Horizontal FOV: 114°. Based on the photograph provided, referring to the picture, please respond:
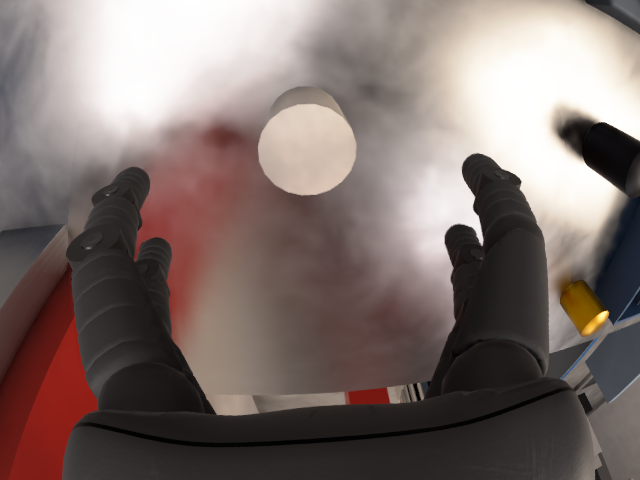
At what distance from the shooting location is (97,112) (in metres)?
0.16

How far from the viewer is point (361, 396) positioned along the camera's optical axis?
1312mm

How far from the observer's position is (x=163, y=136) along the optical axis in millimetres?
180

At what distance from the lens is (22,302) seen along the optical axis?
151 mm

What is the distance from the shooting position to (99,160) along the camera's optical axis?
183mm

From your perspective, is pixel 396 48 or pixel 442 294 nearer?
pixel 396 48

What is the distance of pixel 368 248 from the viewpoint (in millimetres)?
243

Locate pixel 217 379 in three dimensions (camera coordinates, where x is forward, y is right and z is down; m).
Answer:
(0.347, -0.123, 0.167)

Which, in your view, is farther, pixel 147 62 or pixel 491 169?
pixel 147 62

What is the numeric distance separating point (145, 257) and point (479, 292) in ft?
0.42

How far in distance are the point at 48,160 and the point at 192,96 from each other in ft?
0.43

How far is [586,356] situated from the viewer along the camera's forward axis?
99.20 inches

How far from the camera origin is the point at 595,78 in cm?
16.1

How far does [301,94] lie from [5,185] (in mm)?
266

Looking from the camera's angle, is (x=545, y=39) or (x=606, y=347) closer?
(x=545, y=39)

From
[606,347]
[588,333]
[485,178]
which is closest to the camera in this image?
[485,178]

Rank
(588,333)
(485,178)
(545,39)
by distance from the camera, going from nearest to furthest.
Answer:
(485,178), (545,39), (588,333)

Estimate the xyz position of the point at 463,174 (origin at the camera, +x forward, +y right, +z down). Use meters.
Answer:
(0.126, 0.061, -0.028)

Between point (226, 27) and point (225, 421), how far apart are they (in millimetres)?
183

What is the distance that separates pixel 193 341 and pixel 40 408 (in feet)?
0.61

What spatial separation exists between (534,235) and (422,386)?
0.68m

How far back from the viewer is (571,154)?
20.0cm

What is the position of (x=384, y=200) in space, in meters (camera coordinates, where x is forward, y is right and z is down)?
(0.219, 0.045, -0.027)
